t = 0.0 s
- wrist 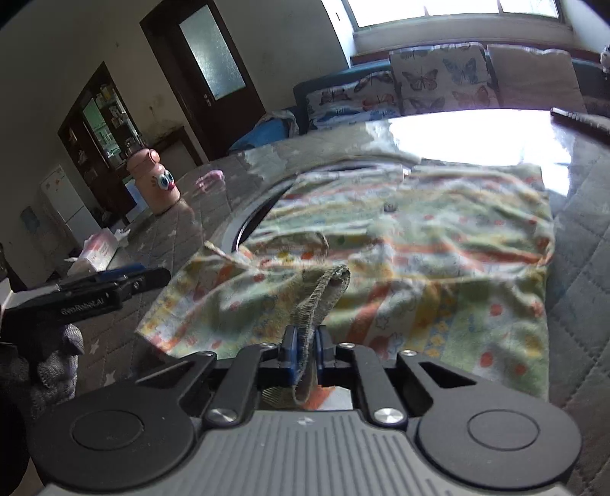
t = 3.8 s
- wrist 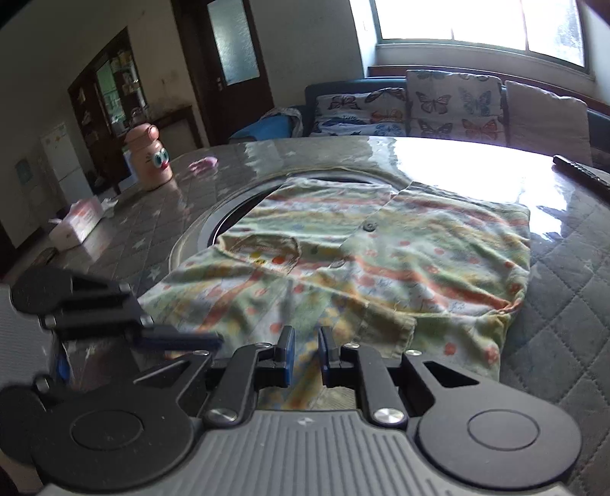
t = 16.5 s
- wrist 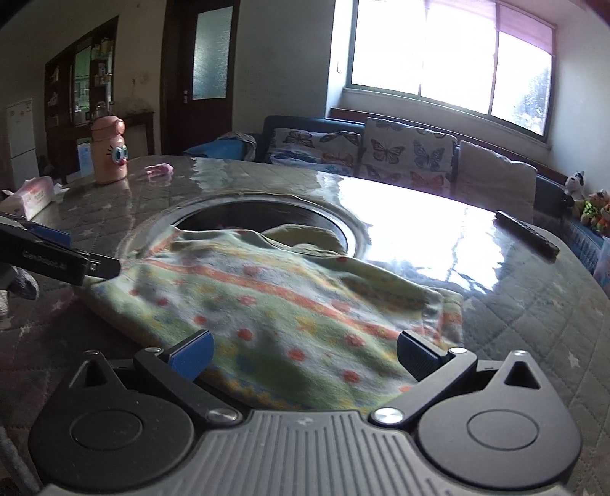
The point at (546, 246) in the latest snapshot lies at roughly 38 cm from the camera.
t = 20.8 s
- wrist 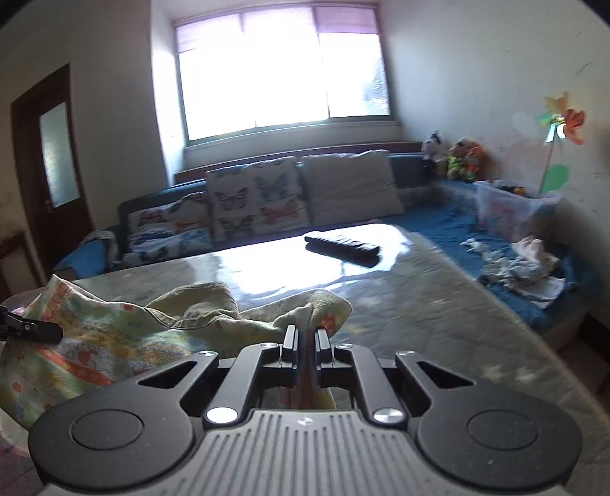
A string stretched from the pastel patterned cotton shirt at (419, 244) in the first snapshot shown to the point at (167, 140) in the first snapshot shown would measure 286 cm.
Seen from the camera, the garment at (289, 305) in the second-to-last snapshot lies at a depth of 19 cm.
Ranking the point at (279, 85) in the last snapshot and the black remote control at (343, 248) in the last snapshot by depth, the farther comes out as the point at (279, 85) in the last snapshot.
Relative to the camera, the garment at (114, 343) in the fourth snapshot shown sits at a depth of 20 cm.
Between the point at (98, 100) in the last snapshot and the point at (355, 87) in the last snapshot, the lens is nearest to the point at (98, 100) in the last snapshot.
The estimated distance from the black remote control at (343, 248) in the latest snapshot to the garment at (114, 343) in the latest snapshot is 38 cm.
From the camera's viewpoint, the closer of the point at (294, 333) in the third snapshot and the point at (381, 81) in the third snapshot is the point at (294, 333) in the third snapshot.
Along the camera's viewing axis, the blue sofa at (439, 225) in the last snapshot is 140 cm out.
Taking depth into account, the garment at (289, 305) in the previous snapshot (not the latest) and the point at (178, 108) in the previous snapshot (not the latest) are 292 cm apart.
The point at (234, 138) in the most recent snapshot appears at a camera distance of 226 cm.
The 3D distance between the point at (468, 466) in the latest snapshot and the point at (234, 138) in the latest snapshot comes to 258 cm.
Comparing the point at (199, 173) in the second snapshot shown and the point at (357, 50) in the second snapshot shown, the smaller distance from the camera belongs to the point at (199, 173) in the second snapshot shown.
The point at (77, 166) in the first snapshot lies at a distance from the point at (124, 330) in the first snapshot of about 517 cm.
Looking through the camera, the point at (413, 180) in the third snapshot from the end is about 35 cm away.
